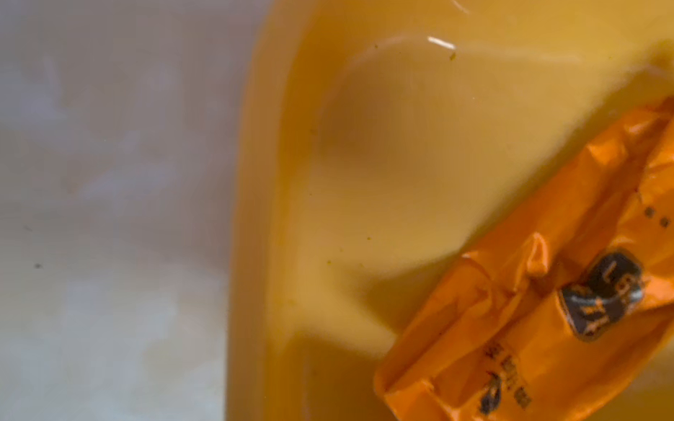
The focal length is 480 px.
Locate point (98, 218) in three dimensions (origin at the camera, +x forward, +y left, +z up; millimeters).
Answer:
(138, 62, -2)

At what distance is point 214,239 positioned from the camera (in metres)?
0.143

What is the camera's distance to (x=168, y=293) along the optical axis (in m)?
0.142

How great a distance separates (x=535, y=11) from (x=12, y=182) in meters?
0.146

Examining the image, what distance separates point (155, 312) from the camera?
0.142 metres

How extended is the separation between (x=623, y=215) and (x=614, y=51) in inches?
1.99

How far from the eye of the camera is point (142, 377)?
143 mm

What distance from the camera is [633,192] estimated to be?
131 mm

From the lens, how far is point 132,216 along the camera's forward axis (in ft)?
0.456

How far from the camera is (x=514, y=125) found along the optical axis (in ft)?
0.473

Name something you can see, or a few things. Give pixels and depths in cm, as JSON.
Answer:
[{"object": "orange tea bag", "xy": [574, 286], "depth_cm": 12.9}]

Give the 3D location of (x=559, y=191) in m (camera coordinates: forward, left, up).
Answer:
(0.137, -0.066, 0.005)

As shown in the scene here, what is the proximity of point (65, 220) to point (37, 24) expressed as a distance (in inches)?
1.86

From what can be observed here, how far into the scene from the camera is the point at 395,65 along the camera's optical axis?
138 millimetres

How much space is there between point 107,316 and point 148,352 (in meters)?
0.014
